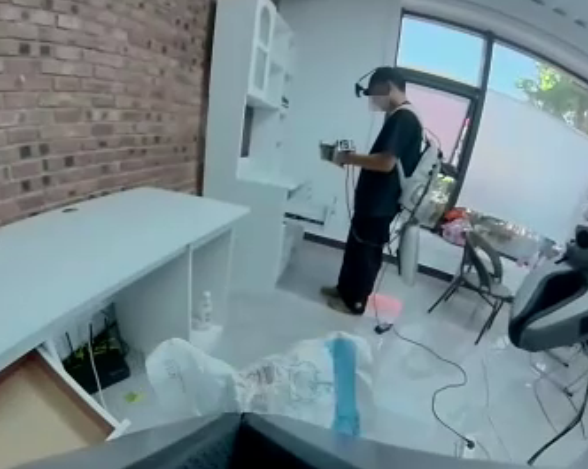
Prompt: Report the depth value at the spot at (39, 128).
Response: The spot at (39, 128) appears at a camera distance of 0.75 m.

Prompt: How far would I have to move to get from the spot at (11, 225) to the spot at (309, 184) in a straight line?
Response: Between the spot at (11, 225) and the spot at (309, 184), the distance is 2.17 m.

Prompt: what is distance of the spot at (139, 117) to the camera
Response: The spot at (139, 117) is at a depth of 1.29 m.

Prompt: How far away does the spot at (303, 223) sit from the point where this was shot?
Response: From the lens, the spot at (303, 223) is about 1.82 m away.

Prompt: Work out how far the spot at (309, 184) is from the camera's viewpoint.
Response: The camera is separated from the spot at (309, 184) by 2.47 m.

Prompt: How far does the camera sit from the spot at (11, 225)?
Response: The camera sees the spot at (11, 225) at a depth of 0.65 m.

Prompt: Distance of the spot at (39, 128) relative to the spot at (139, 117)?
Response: Measured in 3D, the distance from the spot at (139, 117) to the spot at (39, 128) is 0.60 m.

